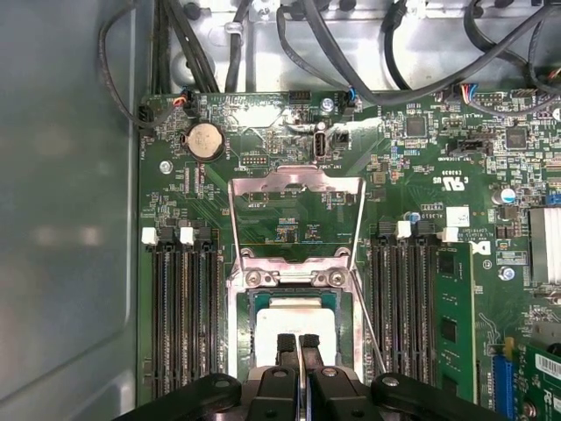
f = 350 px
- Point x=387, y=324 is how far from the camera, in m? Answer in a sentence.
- Along the camera's viewing axis, point x=387, y=324 is 0.194 m out.
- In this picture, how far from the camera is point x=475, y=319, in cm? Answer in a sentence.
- Point x=475, y=319 is at a depth of 19.5 cm.
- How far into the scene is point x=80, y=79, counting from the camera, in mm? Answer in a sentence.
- Seen from the camera, point x=80, y=79 lies at a depth of 149 mm.
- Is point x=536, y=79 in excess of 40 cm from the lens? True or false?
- false
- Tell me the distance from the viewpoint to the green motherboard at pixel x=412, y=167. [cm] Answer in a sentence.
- The depth of the green motherboard at pixel x=412, y=167 is 20.1 cm.
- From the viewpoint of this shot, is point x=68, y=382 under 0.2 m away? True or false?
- true
